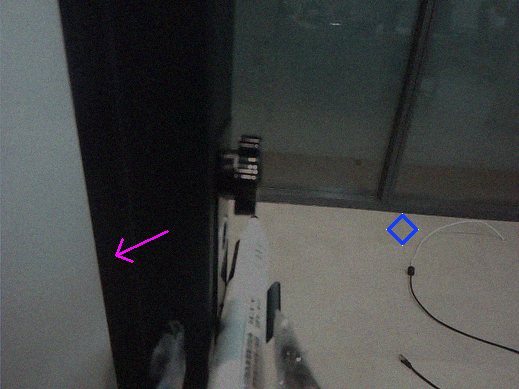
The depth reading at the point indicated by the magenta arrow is 0.10 metres.
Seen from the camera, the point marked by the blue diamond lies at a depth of 1.78 metres.
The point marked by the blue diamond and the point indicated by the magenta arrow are 1.83 metres apart.
